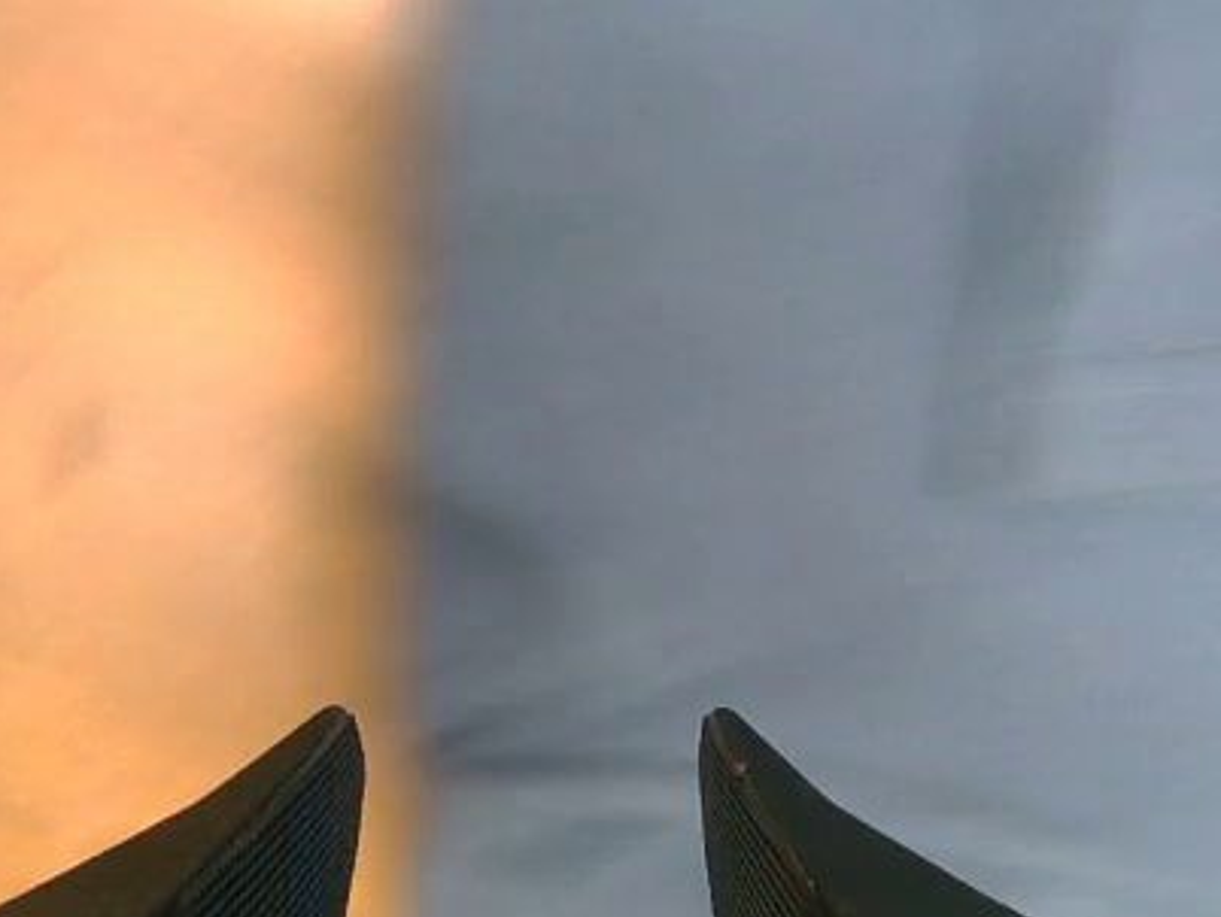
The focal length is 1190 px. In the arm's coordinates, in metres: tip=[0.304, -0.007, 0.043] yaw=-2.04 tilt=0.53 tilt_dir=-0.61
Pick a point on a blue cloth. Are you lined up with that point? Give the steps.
Blue cloth: pixel (985, 350)
Spot straight below the gripper: (518, 631)
Offset right in the image ≈ 0.066 m
Offset up in the image ≈ 0.042 m
Image right, in the arm's axes = (cos(yaw), sin(yaw)) = (cos(-2.04), sin(-2.04)) = (-0.452, -0.892)
Image up, in the arm's axes = (-sin(yaw), cos(yaw)) = (0.892, -0.452)
Move = offset right * image right + offset up * image up = 0.066 * (-0.452, -0.892) + 0.042 * (0.892, -0.452) = (0.008, -0.078) m
Goal = tip + move = (0.304, -0.007) + (0.008, -0.078) = (0.312, -0.085) m
Distance to move = sqrt(0.008^2 + (-0.078)^2) = 0.078 m
Lined up (within 0.02 m)? 0.078 >= 0.02, so no
